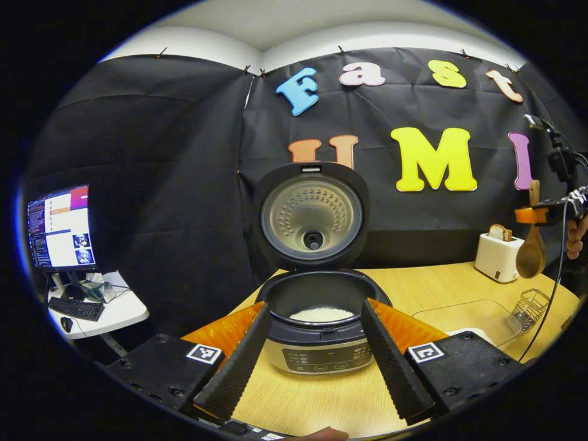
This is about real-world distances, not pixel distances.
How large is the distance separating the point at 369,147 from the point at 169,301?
1.146 meters

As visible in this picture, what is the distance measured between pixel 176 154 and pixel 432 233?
1.118 metres

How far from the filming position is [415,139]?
0.562m

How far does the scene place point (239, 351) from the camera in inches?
2.98

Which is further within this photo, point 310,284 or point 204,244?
point 204,244

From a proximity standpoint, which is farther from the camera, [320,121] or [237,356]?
[320,121]

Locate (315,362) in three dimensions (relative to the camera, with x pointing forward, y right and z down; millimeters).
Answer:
(182, 19, 204)

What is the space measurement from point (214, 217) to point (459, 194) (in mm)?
1033

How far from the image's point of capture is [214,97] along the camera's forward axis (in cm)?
77.2

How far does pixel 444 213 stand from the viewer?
0.551 metres

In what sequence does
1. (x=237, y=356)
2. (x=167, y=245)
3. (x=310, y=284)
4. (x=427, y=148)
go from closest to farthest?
(x=237, y=356) → (x=310, y=284) → (x=427, y=148) → (x=167, y=245)

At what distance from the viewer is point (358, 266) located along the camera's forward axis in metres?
0.739

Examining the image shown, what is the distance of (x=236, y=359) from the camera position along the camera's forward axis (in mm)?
68

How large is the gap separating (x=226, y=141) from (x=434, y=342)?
106.0cm

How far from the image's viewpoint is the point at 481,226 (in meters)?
0.469

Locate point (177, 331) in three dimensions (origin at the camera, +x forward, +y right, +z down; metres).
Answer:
(0.674, -0.602, 0.605)

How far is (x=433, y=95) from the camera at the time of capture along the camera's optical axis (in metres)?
0.476

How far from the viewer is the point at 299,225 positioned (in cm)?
36.7

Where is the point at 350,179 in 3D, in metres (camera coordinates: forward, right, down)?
(0.300, 0.091, -0.076)

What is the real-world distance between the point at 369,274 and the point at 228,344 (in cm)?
68.0

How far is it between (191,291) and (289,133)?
96.2cm

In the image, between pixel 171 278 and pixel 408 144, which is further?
pixel 171 278

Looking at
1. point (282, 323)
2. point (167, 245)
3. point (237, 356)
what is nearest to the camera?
point (237, 356)
